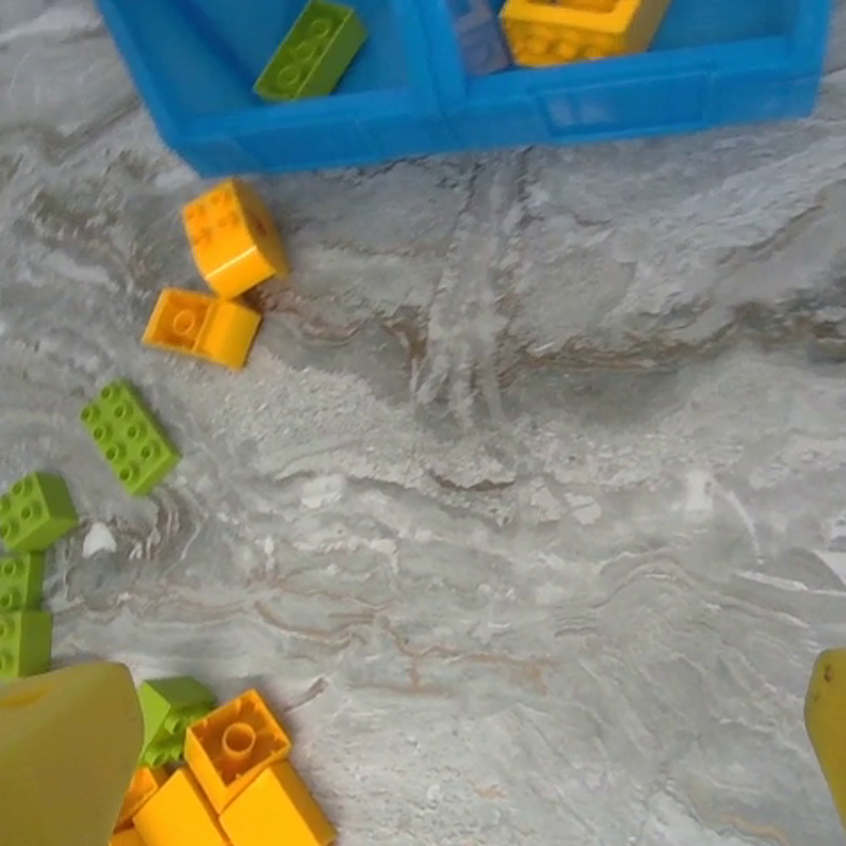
[request] After mirroring the image left-to-right, which would appear higher, the lime green studded brick seen at column 327, row 36 or the orange brick seen at column 240, row 740?
[reply] the lime green studded brick
[request] If the gripper must move toward the orange brick seen at column 240, row 740, should it shift right or left in the camera image?
[reply] left
[request] With y pointing up, when moving the mouse from the orange brick seen at column 240, row 740 to the lime green studded brick seen at column 327, row 36, is the vertical offset negative or positive?
[reply] positive
